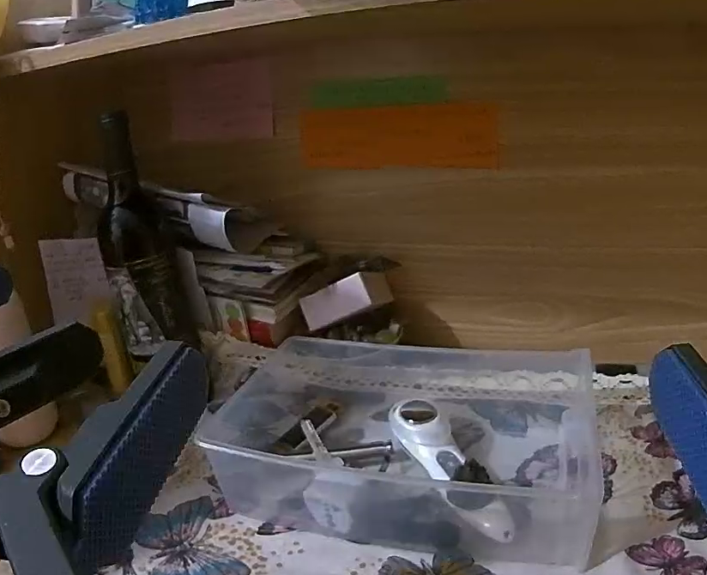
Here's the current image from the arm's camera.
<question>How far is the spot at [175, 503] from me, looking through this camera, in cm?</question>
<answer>About 37.2 centimetres.</answer>
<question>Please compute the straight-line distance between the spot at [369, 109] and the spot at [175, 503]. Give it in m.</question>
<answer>I get 0.399 metres.</answer>
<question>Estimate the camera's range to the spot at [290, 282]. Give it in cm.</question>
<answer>About 51.4 centimetres.</answer>
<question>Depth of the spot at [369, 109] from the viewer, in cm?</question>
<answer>Approximately 50.0 centimetres.</answer>
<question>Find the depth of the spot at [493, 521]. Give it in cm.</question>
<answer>The camera is 28.0 centimetres from the spot at [493, 521].</answer>
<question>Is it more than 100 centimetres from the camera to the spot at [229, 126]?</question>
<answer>Nope.</answer>
